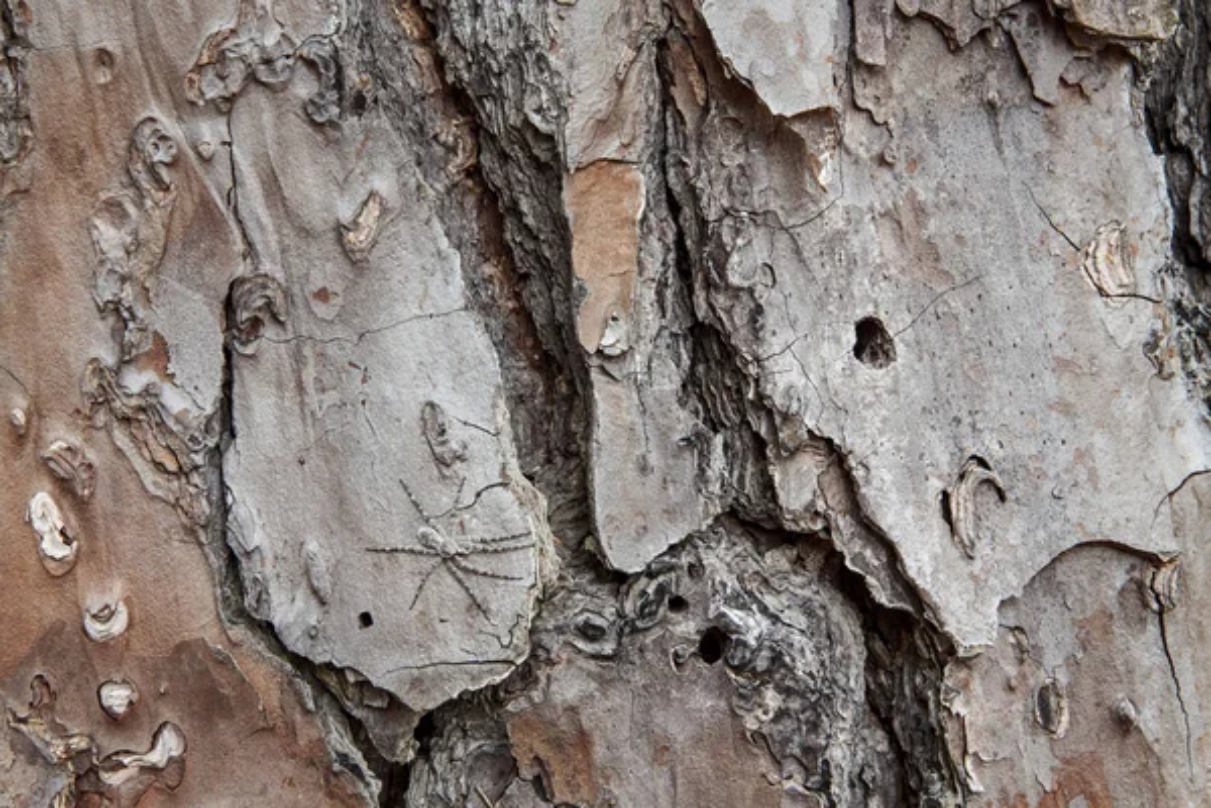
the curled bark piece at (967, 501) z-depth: 33.6 cm
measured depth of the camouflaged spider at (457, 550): 32.8 cm
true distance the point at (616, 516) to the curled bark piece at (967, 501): 6.6 cm
